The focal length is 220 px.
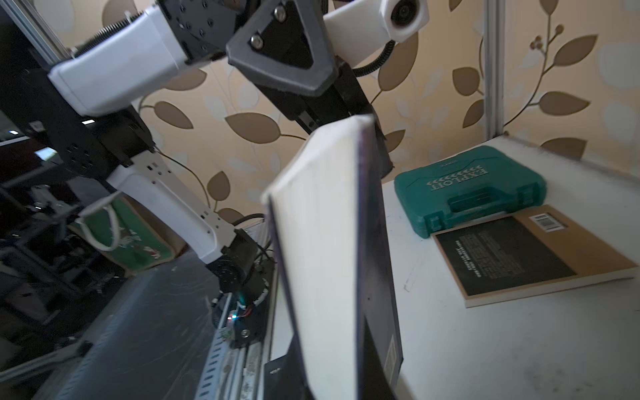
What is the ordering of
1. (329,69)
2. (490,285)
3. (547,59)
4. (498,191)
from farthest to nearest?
(547,59) > (498,191) > (490,285) > (329,69)

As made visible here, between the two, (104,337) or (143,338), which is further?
(104,337)

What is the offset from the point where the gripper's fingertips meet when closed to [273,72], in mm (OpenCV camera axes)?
(-33, -124, 47)

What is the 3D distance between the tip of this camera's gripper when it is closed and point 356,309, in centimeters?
3.6

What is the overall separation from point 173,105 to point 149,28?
17.92 inches

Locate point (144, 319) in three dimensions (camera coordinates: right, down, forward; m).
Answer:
(-0.493, 0.313, 0.608)

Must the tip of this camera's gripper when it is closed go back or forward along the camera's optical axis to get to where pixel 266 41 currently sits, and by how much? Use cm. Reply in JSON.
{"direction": "forward", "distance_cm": 5.4}

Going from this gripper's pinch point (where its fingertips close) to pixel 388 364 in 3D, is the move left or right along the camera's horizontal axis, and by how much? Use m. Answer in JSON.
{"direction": "right", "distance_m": 0.028}

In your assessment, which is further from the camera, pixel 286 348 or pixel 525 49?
pixel 525 49

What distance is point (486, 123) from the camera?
0.716 meters

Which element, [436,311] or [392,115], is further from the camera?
[392,115]

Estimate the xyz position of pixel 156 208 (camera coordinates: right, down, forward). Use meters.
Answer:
(-0.272, 0.019, 0.361)

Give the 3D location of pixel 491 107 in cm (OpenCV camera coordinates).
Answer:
(50.3, -25.2, 68.0)

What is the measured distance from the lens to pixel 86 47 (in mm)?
249

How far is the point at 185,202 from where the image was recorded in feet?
1.257

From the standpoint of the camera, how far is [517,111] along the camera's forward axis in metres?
0.627

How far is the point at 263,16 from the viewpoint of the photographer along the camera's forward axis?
0.146 meters

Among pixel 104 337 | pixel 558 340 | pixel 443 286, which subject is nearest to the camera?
pixel 558 340

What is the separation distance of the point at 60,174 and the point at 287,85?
1.342ft

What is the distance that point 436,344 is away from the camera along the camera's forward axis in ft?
1.021

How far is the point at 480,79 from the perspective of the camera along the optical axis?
2.151ft

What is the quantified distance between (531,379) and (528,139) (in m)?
0.607

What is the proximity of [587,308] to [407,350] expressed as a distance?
0.747ft

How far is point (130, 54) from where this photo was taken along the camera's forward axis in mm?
247

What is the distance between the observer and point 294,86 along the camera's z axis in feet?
0.455

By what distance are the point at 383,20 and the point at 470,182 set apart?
0.396 metres

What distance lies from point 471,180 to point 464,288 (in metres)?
0.228
